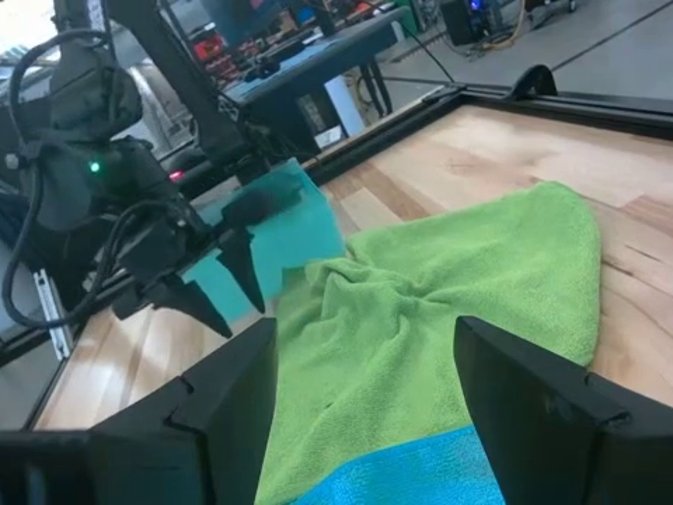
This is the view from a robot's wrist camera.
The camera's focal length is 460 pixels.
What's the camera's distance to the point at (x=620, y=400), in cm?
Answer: The point at (x=620, y=400) sits about 6.7 centimetres away.
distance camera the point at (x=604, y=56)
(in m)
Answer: Looks like 3.004 metres.
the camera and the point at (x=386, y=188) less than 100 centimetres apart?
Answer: Yes.
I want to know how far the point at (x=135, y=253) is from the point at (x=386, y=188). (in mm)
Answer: Close to 340 millimetres.
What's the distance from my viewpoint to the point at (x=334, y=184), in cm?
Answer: Estimated at 72.1 centimetres.
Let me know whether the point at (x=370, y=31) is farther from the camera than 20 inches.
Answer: Yes.
